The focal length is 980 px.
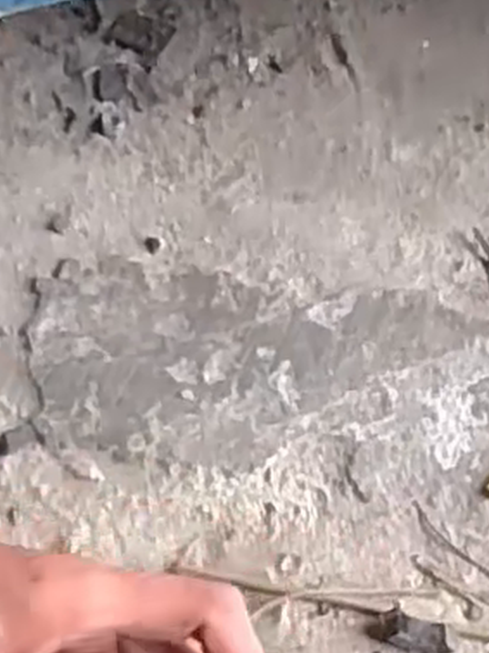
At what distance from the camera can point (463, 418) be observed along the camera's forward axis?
0.50 m

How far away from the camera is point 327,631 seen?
18.13 inches

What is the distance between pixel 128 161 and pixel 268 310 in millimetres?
127

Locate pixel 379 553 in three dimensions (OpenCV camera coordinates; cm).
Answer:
(6.7, 11.3, 47.5)

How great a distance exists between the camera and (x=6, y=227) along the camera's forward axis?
0.56 metres

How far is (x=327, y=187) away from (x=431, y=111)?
0.248 ft

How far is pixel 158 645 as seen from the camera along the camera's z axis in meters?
0.28

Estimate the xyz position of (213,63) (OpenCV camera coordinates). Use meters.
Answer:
(-0.016, -0.150, 0.593)

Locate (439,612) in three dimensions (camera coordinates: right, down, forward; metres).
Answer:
(0.096, 0.140, 0.462)

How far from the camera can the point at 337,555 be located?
18.80 inches

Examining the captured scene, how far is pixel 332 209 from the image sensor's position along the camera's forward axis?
0.56 meters

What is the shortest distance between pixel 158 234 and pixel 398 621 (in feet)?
0.81

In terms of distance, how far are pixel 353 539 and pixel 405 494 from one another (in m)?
0.04

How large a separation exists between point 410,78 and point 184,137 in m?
0.14

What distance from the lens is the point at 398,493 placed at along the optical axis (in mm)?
483

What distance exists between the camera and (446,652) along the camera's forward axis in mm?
445

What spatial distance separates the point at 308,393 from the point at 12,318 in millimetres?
161

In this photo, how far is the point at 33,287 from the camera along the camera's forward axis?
54.0cm
